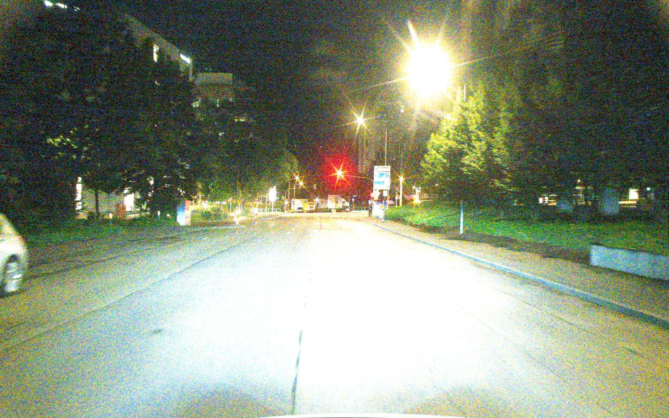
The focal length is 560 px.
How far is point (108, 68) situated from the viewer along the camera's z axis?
23.9 meters

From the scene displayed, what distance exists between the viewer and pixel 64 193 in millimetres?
20559

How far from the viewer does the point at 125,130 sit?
22116 mm

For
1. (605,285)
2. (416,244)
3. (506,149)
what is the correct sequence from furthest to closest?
(416,244), (506,149), (605,285)

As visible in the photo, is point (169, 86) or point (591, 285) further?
point (169, 86)

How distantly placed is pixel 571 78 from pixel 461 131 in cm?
1079

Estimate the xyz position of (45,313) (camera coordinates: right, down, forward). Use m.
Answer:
(-4.00, 1.40, 7.66)

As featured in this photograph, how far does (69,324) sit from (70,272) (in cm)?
611

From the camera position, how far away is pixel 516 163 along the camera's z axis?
19.7 metres

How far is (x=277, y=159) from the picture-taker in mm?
60737

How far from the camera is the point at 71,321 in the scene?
7.13 metres

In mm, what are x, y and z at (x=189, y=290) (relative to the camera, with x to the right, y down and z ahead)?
(-2632, 1421, 9842)

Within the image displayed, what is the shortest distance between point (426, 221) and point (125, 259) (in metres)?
28.0

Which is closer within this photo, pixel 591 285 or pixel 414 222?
pixel 591 285

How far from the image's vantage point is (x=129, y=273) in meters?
12.1

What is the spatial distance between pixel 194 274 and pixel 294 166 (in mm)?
51627

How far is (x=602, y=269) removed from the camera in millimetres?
13522

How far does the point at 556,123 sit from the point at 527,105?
2.42 metres

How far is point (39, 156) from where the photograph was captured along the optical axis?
72.0 ft

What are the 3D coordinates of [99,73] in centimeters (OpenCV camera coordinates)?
(-944, -493, 2208)

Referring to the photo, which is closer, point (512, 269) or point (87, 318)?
point (87, 318)

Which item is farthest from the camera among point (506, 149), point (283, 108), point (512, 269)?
point (283, 108)

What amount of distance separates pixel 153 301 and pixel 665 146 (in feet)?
39.3
